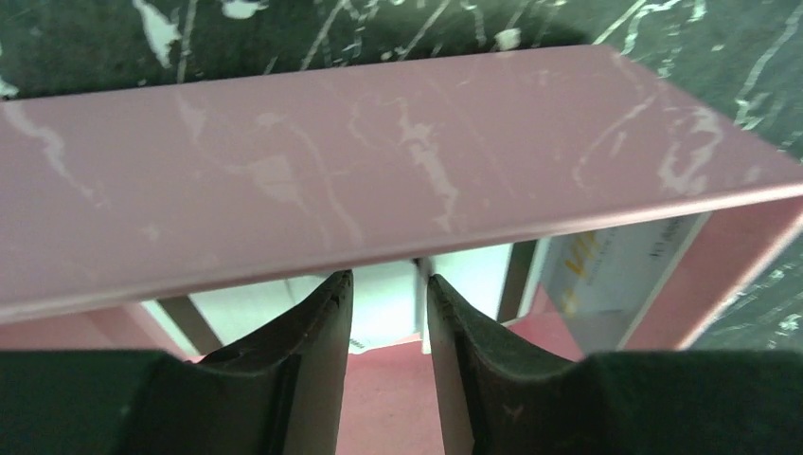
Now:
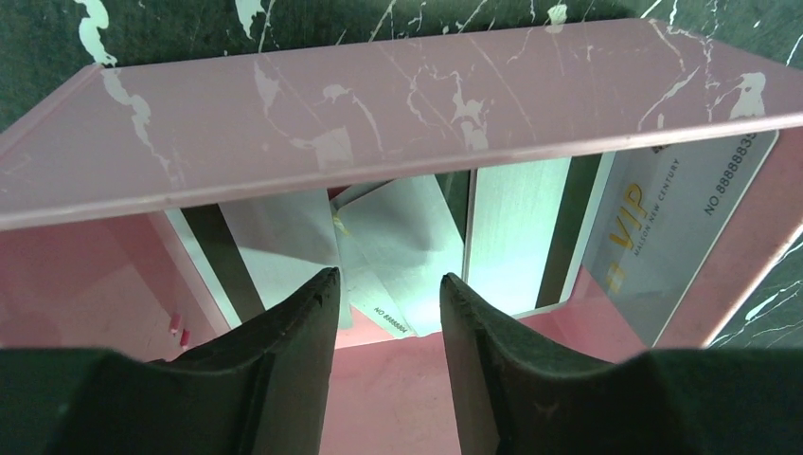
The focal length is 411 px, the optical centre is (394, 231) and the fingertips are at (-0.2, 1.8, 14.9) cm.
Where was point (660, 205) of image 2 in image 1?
[611, 241]
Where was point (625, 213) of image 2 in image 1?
[579, 243]
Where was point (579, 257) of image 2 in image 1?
[535, 276]
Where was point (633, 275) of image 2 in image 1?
[587, 302]
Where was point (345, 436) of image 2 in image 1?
out of view
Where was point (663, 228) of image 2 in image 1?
[613, 264]
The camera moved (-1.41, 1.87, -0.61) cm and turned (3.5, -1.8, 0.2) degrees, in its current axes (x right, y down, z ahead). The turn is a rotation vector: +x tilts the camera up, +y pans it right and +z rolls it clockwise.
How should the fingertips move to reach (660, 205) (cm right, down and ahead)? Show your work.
Same point in image 1: (611, 241)
Lens distortion: small
With the camera's turn undone = (611, 241) rotated by (-3.5, 1.8, -0.2) degrees = (629, 266)
Disparity in y = 266 − 205 = 61 px
Pixels from centre = 266 − 231 = 35 px
Depth = (focal length × move down − pixels from centre × move ahead) ÷ disparity = (411 × 1.87 − 35 × (-0.61)) ÷ 61 = (768.57 − (-21.35)) ÷ 61 = 789.92 ÷ 61 = 12.9 cm
Right of the camera = (x − centre x) × depth ÷ focal length = (660 − 394) × 12.9 ÷ 411 = 8.3 cm
Down from the camera = (y − centre y) × depth ÷ focal length = (205 − 231) × 12.9 ÷ 411 = -0.8 cm
From the fingertips = (right, down, depth) − fingertips = (8.3, -0.8, 12.9) − (-0.2, 1.8, 14.9) = (8.5, -2.6, -2.0) cm
Is that point where the fingertips would close? no
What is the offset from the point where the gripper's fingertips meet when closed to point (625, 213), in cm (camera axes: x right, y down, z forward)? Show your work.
Same point in image 1: (579, 243)
Lens distortion: small
With the camera's turn undone = (579, 243) rotated by (-3.5, 1.8, -0.2) degrees = (596, 268)
Disparity in y = 268 − 213 = 55 px
Pixels from centre = 268 − 231 = 37 px
Depth = (focal length × move down − pixels from centre × move ahead) ÷ disparity = (411 × 1.87 − 37 × (-0.61)) ÷ 55 = (768.57 − (-22.57)) ÷ 55 = 791.14 ÷ 55 = 14.4 cm
Right of the camera = (x − centre x) × depth ÷ focal length = (625 − 394) × 14.4 ÷ 411 = 8.1 cm
Down from the camera = (y − centre y) × depth ÷ focal length = (213 − 231) × 14.4 ÷ 411 = -0.6 cm
From the fingertips = (right, down, depth) − fingertips = (8.1, -0.6, 14.4) − (-0.2, 1.8, 14.9) = (8.3, -2.4, -0.5) cm
Is that point where the fingertips would close? no
